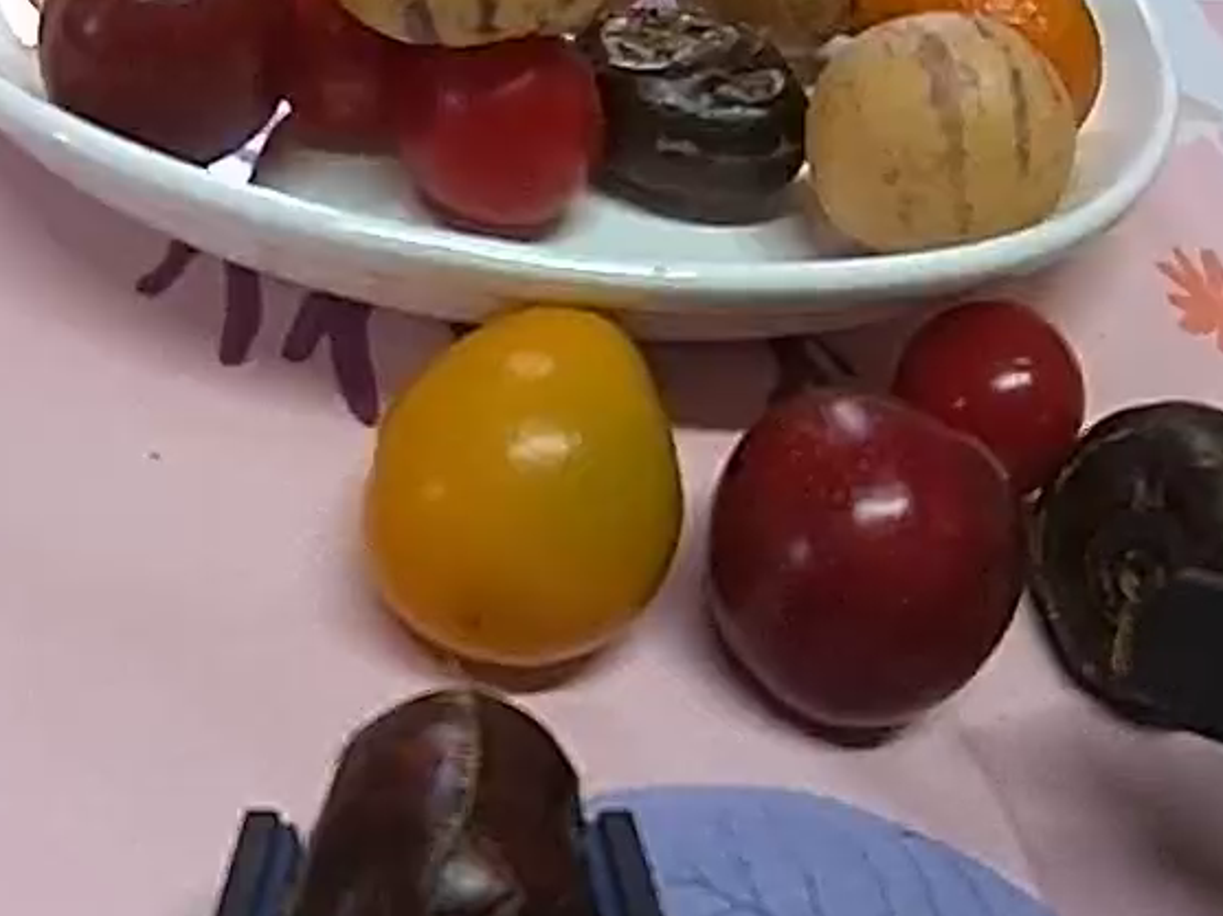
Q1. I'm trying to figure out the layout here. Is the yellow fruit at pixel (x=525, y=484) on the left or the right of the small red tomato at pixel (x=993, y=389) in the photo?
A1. Left

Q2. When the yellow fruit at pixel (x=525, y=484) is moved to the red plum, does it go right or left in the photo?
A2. Right

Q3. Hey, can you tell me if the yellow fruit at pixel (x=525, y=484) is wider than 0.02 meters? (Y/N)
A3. Y

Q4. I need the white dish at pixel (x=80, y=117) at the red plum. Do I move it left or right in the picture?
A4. Right

